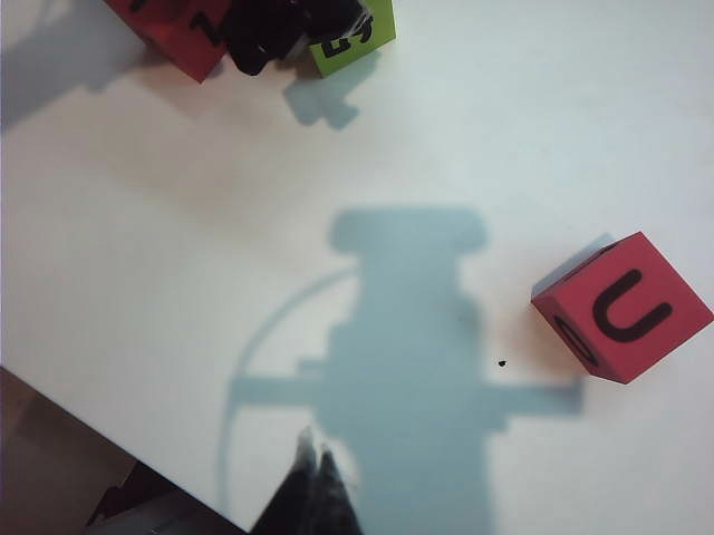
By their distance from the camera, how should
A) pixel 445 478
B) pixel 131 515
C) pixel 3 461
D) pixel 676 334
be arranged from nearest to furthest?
1. pixel 676 334
2. pixel 445 478
3. pixel 131 515
4. pixel 3 461

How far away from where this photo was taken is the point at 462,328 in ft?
0.94

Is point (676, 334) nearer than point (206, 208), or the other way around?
point (676, 334)

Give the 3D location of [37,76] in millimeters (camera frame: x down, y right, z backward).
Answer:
(-128, -219, -341)

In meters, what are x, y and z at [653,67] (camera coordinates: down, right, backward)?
(-0.114, 0.167, -0.293)

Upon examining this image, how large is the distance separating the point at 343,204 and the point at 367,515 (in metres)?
0.18

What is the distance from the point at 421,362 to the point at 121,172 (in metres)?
0.22

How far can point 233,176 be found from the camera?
0.32m

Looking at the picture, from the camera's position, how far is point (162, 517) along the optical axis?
750 millimetres

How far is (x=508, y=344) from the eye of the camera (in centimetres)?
28.3

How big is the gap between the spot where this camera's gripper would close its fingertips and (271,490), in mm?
216

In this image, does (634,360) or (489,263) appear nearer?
(634,360)

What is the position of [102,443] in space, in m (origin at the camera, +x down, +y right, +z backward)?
(0.373, -0.549, -1.071)

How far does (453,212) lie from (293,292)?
10.5cm

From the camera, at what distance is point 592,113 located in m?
0.29

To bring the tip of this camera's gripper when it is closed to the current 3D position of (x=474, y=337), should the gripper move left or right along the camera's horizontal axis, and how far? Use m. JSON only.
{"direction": "right", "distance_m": 0.072}

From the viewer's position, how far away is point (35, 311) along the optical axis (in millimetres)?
319

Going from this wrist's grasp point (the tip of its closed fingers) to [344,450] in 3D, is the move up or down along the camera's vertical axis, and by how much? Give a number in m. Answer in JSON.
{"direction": "down", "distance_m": 0.067}

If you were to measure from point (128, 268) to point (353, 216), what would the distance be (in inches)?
5.62

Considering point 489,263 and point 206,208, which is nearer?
point 489,263

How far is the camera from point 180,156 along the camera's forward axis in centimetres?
32.1

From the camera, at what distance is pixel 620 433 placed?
10.65 inches

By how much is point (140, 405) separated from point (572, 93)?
1.029 ft

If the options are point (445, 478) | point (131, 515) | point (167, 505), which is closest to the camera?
point (445, 478)

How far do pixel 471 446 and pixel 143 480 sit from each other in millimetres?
833

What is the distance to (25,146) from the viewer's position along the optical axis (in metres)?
0.34

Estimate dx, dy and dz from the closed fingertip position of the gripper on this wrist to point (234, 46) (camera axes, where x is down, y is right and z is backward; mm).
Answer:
(-125, -43, -109)
